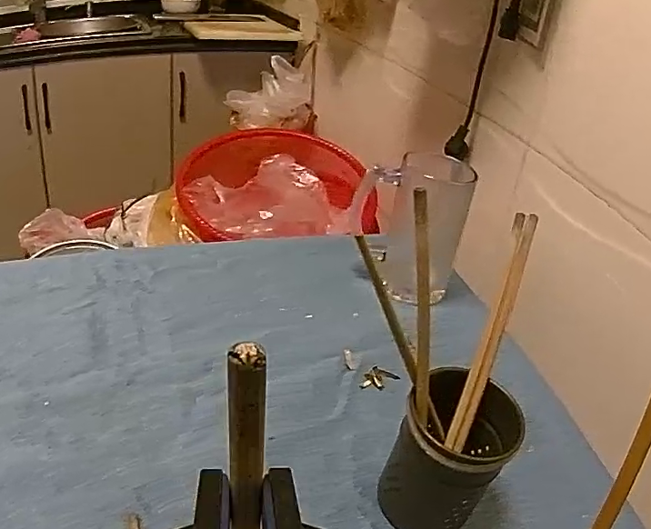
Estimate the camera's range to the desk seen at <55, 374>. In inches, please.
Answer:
~17.0 inches
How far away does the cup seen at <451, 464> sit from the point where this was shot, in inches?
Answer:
~12.4 inches
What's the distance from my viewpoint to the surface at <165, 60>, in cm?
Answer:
~137.1 centimetres
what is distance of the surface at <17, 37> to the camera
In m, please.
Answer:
~1.301 metres
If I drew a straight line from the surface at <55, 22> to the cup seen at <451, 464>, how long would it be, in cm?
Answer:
~175.7 centimetres
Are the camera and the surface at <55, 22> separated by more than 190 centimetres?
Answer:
no
